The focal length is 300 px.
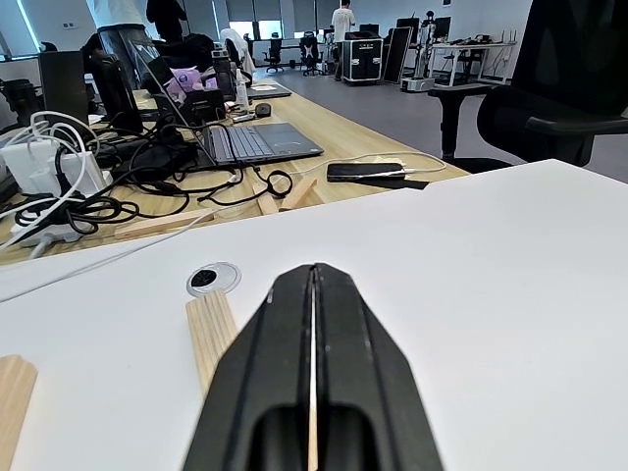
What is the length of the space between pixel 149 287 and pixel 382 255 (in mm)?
260

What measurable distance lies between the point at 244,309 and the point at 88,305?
0.529ft

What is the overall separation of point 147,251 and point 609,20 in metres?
1.245

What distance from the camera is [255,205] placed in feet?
1.603

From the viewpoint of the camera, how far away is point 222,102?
3.480 ft

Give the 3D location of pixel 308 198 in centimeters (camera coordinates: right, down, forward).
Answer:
(-0.9, -9.2, 50.1)

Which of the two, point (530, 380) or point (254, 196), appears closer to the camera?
point (530, 380)

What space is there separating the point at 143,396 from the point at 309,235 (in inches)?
9.60

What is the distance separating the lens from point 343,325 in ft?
0.222

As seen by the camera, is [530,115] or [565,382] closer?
[565,382]

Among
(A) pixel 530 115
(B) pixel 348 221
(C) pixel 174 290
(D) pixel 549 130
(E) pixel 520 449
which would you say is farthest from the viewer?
(A) pixel 530 115

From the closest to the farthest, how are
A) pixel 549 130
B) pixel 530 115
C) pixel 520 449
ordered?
pixel 520 449 → pixel 549 130 → pixel 530 115

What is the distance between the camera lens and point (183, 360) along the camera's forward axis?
245 millimetres

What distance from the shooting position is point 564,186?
46.7 cm

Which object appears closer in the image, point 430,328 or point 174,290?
point 430,328

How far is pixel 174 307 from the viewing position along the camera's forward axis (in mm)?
294

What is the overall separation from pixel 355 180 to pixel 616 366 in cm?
42.4

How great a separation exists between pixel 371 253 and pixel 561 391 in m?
0.202

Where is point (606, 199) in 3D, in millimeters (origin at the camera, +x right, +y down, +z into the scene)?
(425, -78, 428)

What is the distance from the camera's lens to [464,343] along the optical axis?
9.61 inches

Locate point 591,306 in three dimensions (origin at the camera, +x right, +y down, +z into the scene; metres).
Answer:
(0.252, 0.048, 0.270)

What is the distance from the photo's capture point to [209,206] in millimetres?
494

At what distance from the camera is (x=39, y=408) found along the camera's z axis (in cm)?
21.5
